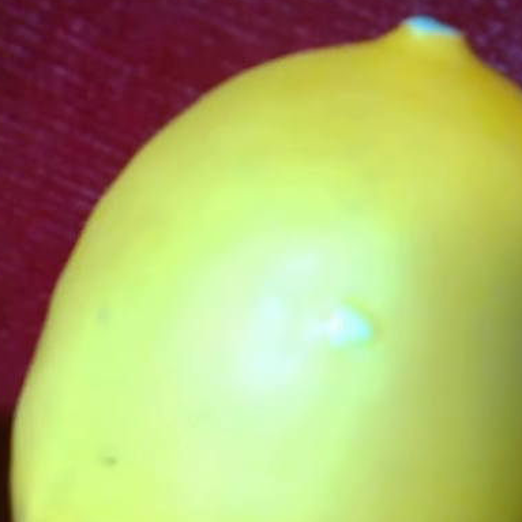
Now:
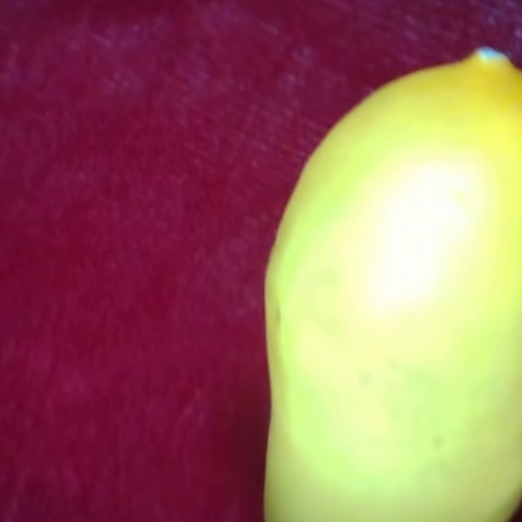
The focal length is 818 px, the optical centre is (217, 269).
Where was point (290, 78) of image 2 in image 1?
[57, 71]
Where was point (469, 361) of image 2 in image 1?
out of view
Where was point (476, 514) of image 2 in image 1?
out of view
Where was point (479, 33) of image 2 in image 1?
out of view
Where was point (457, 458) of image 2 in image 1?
out of view
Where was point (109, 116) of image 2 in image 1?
out of view
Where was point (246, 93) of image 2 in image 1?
out of view
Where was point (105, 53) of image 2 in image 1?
out of view
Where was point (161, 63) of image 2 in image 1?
out of view
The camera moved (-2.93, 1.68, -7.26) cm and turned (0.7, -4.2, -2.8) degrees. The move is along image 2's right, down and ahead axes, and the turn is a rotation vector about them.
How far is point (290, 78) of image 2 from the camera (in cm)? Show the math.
Same point in image 1: (57, 71)
Lens distortion: small
With the camera's turn undone = (57, 71) rotated by (-0.7, 4.2, 2.8) degrees = (128, 78)
Disparity in x = 128 − 290 = -162 px
Pixels from centre = 128 − 217 = -89 px
Depth = (focal length × move right − pixels from centre × move ahead) ÷ disparity = (818 × (-2.93) − (-89) × (-7.26)) ÷ (-162) = (-2396.74 − 646.14) ÷ (-162) = -3042.88 ÷ (-162) = 18.8 cm
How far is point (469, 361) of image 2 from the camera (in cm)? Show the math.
Same point in image 1: out of view, so can't triangulate
Depth ≈ 14.1 cm
